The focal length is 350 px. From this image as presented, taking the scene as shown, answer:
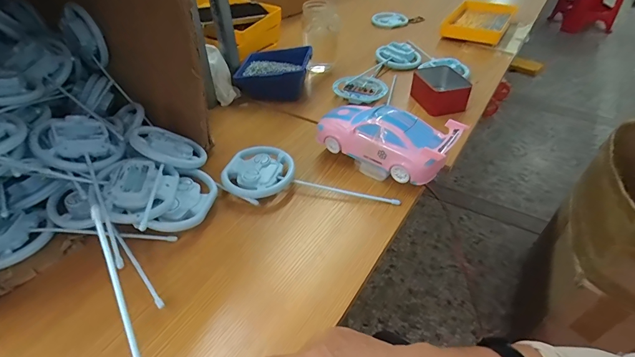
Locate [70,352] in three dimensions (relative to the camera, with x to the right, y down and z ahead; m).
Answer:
(-0.247, 0.174, 0.354)

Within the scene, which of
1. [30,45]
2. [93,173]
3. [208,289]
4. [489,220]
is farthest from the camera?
[489,220]

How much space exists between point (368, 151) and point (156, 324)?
32.4 centimetres

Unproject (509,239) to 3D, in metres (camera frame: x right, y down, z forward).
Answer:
(0.704, 0.223, 1.299)

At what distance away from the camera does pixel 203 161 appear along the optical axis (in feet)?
1.689

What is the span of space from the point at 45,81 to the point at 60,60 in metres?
0.043

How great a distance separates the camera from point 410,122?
1.537 ft

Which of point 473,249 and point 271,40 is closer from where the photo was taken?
point 271,40

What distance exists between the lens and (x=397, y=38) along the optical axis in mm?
970

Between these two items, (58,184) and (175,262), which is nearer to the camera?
(175,262)

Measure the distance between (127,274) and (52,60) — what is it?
0.364m

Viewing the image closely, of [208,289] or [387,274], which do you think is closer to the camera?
[208,289]

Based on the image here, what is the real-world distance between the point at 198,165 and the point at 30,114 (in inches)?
9.06

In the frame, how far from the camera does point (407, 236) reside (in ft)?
4.368

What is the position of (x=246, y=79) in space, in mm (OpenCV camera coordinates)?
(-133, -183, 657)

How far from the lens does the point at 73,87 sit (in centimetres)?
57.3

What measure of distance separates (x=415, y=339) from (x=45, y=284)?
987 millimetres

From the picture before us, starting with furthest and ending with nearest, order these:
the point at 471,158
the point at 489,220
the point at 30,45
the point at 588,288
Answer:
the point at 471,158, the point at 489,220, the point at 588,288, the point at 30,45

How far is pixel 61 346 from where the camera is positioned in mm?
359

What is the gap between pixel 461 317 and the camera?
1.122 meters

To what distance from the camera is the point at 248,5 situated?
2.500ft

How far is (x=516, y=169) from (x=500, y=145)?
5.25 inches

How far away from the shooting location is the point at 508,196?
1411 millimetres
